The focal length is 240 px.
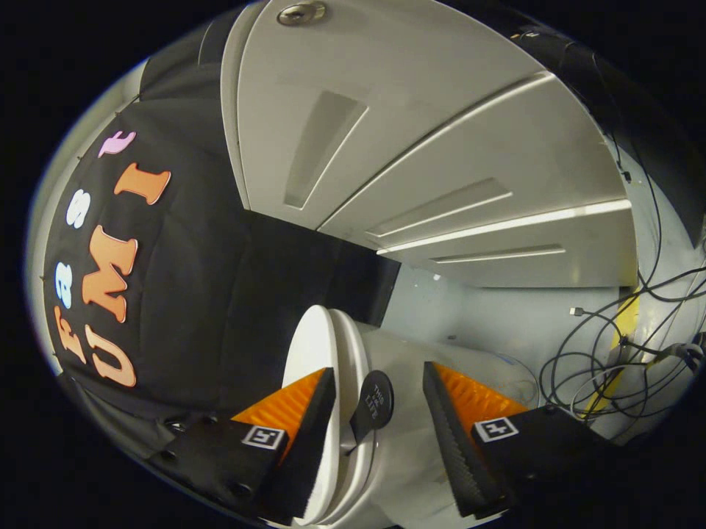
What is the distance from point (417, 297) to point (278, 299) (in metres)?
0.551

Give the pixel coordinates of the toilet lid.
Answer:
(314, 353)

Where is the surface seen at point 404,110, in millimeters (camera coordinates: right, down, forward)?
(27, -105, 112)

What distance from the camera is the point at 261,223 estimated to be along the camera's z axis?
2.930 ft

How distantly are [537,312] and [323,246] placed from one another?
825 millimetres

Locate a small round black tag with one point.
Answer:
(373,404)

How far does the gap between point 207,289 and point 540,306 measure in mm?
1072

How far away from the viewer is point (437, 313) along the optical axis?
75.2 cm

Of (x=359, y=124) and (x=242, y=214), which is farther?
(x=242, y=214)

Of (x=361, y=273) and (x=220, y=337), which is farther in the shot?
(x=361, y=273)

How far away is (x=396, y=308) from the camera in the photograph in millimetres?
993

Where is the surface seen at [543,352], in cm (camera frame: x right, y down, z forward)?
(41.7, 22.1, 37.4)

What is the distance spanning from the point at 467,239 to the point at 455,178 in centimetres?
12.4

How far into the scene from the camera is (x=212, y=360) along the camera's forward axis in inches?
32.34

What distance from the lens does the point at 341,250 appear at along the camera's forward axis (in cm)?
104.0

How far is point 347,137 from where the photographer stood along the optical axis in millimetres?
156

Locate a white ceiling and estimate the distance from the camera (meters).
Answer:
(413,110), 0.110 meters

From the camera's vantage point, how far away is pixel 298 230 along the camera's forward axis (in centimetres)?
95.9

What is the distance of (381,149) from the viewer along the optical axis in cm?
16.2

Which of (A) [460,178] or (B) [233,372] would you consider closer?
(A) [460,178]
